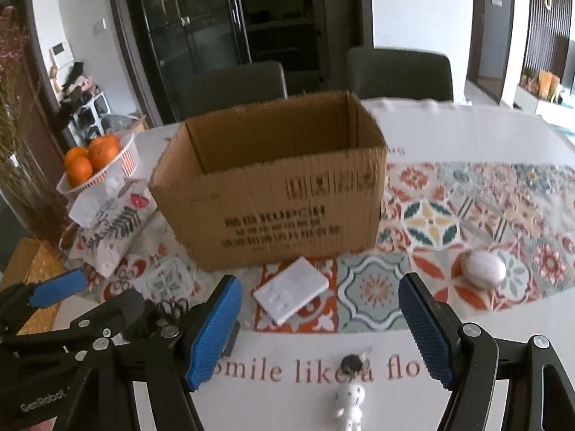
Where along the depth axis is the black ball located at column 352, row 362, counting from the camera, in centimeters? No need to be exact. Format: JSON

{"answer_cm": 22}

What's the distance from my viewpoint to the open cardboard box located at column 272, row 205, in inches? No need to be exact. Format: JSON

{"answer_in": 10}

